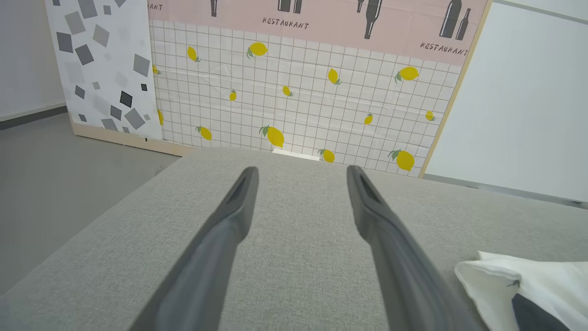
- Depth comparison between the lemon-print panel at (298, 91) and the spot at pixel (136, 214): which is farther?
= lemon-print panel at (298, 91)
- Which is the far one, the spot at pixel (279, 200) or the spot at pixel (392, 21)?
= spot at pixel (392, 21)
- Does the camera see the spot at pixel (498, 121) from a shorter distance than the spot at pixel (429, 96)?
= no
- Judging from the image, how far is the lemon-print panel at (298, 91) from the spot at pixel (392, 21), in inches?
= 16.8
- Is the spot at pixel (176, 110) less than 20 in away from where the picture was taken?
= no
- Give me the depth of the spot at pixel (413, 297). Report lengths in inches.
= 2.6
